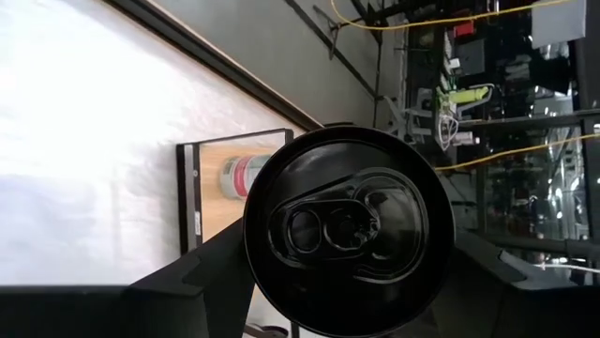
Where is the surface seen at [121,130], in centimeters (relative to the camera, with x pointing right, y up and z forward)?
(-19.8, 4.4, 32.8)

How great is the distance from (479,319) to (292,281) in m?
0.04

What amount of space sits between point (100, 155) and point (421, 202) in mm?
333

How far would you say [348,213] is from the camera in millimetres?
81

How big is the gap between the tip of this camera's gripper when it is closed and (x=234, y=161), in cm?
27.9

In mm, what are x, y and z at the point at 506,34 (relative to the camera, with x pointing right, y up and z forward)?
(2023, 1361, 2970)

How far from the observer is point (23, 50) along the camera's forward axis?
0.26 metres

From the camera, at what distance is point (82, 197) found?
0.30 metres

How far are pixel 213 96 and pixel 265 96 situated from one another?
10.1 centimetres

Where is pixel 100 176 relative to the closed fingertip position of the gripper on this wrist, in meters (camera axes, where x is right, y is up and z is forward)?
(-0.218, 0.015, 0.200)

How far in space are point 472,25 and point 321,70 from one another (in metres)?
1.28

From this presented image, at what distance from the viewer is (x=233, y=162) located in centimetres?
36.9

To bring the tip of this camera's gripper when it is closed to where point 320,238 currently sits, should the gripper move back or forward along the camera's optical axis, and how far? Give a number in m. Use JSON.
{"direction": "back", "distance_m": 0.028}

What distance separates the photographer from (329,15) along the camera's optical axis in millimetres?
2335

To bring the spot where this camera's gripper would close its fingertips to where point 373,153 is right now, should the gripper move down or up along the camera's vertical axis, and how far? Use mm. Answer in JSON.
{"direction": "up", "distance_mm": 24}

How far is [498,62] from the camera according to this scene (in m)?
3.04

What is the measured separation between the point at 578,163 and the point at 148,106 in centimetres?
358.0

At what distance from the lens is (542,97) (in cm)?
286.4

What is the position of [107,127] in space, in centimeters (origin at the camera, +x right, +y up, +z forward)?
(-20.5, 4.7, 31.6)

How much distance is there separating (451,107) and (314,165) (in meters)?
2.29

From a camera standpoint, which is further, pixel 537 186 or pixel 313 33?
pixel 537 186

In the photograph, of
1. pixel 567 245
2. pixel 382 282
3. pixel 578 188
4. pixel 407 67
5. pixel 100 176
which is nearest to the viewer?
pixel 382 282

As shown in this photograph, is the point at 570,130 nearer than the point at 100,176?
No

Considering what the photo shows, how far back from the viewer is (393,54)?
3.31m

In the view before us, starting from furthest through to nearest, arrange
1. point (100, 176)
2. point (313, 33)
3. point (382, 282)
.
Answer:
point (313, 33) → point (100, 176) → point (382, 282)

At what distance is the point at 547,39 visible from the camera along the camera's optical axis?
2.70 m

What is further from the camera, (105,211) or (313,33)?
(313,33)
